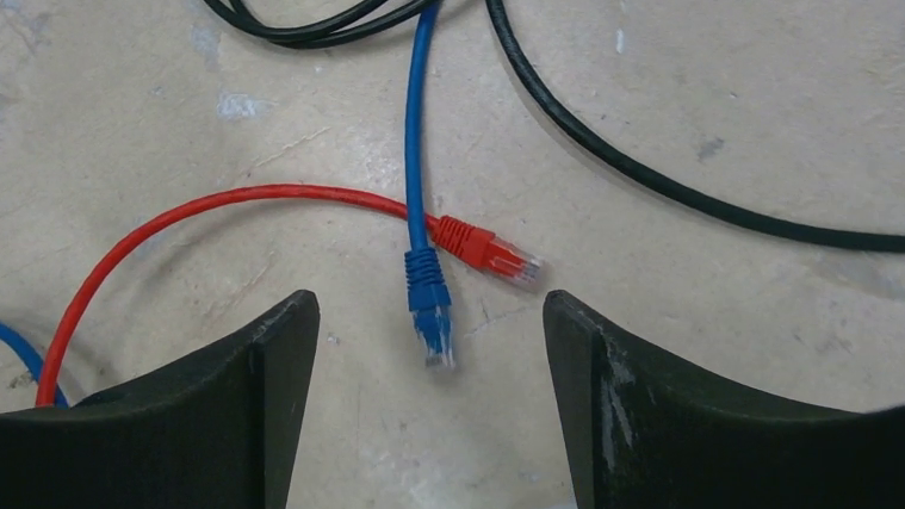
[request] Estimate how far from the lens the red plug is. (in inches) Number only.
[reply] 7.4
[request] How far to the side of the end effector does the red plug lie (inches)?
[reply] 0.9 right
